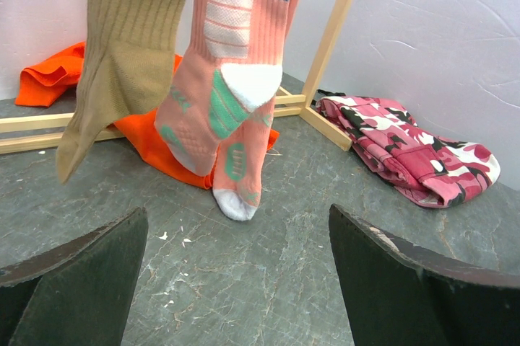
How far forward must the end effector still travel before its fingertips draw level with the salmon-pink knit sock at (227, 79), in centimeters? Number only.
15.2

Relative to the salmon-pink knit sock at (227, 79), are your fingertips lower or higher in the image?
lower

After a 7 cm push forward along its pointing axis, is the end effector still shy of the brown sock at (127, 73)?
yep

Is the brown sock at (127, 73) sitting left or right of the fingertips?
left

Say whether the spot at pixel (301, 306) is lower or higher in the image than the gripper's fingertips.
lower

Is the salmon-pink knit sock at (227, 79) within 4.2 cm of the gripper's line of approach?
yep

